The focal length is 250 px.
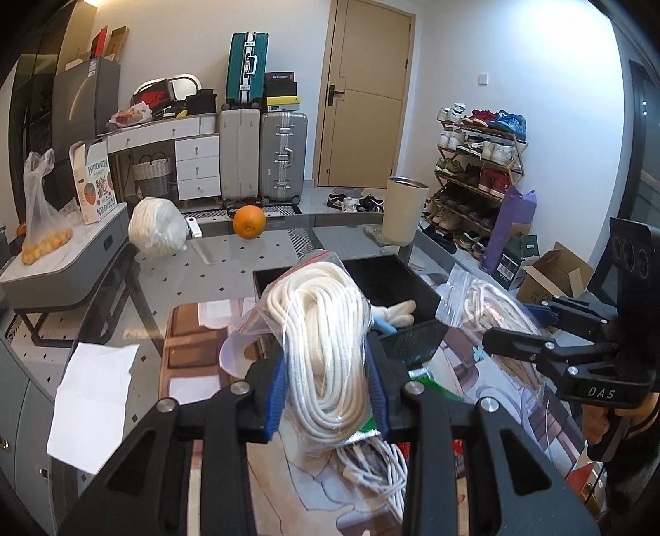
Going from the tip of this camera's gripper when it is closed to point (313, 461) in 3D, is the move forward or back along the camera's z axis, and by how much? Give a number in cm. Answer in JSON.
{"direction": "forward", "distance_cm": 3.6}

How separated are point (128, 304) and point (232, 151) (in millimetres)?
1673

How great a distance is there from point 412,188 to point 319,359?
408 millimetres

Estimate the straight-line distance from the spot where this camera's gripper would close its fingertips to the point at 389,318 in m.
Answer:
0.170

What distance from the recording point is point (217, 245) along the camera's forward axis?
443mm

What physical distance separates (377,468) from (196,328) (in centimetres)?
24.7

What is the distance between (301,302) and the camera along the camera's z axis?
0.121 meters

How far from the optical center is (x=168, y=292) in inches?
12.62

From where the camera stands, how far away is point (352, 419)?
0.096 metres

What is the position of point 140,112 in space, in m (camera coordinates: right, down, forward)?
(-1.415, -1.212, 1.199)

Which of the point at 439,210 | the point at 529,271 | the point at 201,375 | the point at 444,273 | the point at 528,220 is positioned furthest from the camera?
the point at 439,210

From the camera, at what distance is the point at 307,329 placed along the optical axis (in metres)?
0.113

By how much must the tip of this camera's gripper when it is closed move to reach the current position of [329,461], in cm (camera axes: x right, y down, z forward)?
(0.1, 11.9, 3.7)

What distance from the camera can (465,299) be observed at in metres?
0.160

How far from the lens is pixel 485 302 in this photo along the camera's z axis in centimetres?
15.6

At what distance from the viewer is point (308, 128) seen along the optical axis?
6.877ft

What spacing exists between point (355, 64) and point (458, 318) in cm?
262.8

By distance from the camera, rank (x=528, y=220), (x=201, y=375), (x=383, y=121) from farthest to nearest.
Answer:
(x=383, y=121), (x=528, y=220), (x=201, y=375)

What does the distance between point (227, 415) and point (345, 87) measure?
8.587 feet

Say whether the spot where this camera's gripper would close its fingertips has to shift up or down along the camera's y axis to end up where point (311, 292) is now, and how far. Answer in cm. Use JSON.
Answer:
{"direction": "up", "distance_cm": 2.6}

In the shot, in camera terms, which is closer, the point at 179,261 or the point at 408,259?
the point at 179,261

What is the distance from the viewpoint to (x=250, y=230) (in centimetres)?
44.3

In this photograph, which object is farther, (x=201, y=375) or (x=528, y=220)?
(x=528, y=220)

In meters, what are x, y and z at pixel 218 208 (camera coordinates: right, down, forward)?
(-0.852, -0.512, 1.786)

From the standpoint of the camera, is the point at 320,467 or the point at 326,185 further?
the point at 326,185

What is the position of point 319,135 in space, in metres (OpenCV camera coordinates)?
(-0.087, -1.329, 2.172)

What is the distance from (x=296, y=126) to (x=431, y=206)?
1.266 metres
